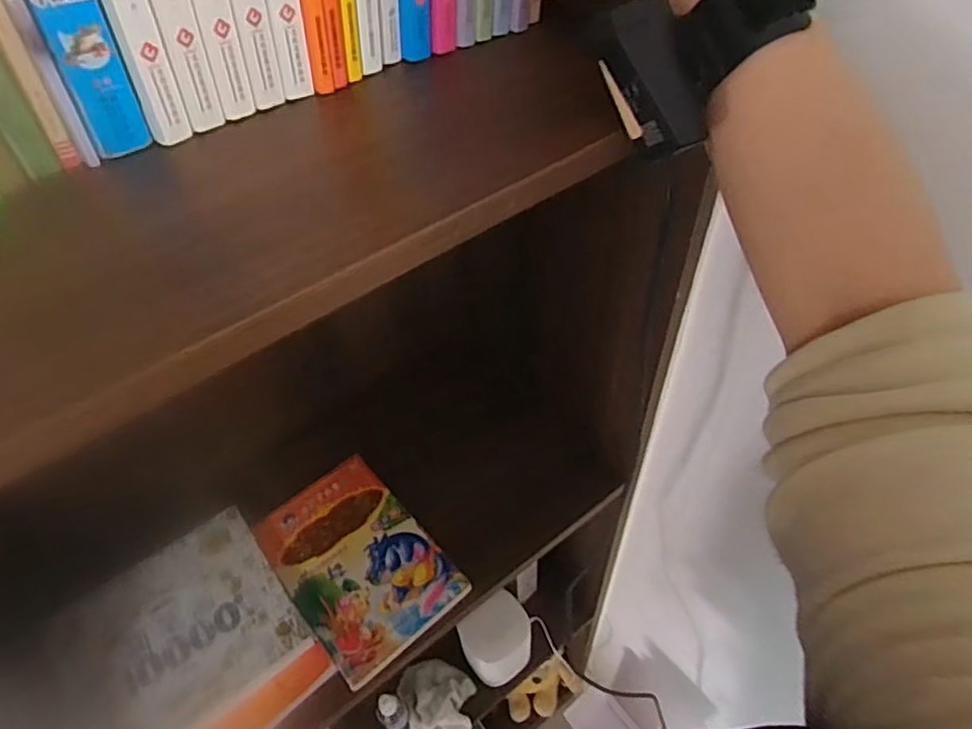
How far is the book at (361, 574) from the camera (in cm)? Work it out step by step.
Edge pixels: (293, 497), (415, 641)
True size ≈ 19.1 cm
Size in the image = sqrt((415 - 293)^2 + (641 - 497)^2) = 189 px
Focal length ≈ 620 px
Distance from the camera = focal length * true size / size in the image = 620 * 19.1 / 189 = 62.7 cm
